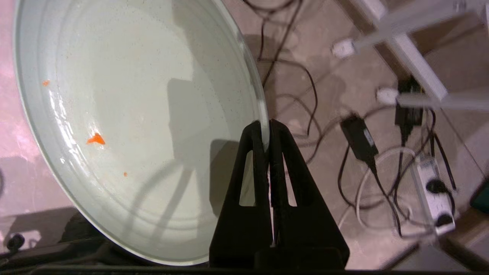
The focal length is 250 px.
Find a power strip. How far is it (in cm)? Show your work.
Position in the image: (435, 201)
Edges: (419, 155), (446, 232)
Size in pixels = √((446 − 419)² + (232 − 155)²) = 82 px
Actual size ≈ 23.9 cm
Distance = focal length × actual size ÷ size in pixels = 250 × 23.9 ÷ 82 = 72.9 cm
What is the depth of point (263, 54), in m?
0.594
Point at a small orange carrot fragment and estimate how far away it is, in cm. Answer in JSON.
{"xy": [97, 138], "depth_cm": 20.7}
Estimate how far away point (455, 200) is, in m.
0.729
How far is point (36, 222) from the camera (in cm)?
61.1
